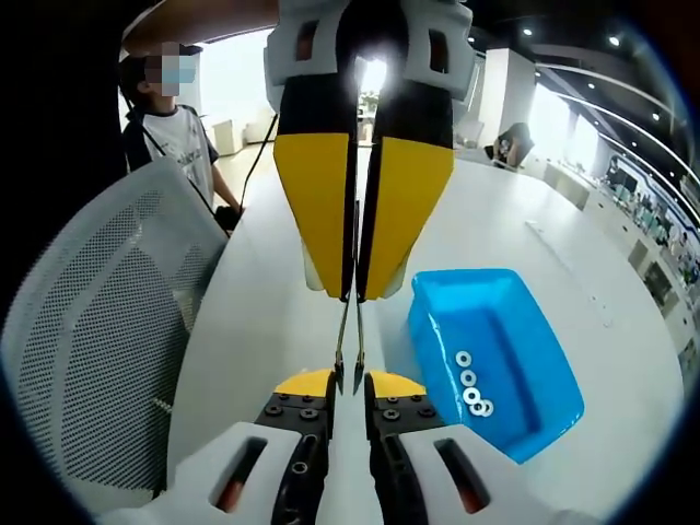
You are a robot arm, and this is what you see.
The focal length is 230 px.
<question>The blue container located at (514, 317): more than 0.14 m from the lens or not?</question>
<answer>yes</answer>
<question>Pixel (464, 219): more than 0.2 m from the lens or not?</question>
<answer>yes</answer>
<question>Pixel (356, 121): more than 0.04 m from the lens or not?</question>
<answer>yes</answer>
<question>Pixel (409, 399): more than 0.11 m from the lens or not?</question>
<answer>no</answer>
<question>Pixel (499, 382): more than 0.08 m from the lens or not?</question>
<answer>yes</answer>
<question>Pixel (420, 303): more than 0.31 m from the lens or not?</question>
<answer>no</answer>
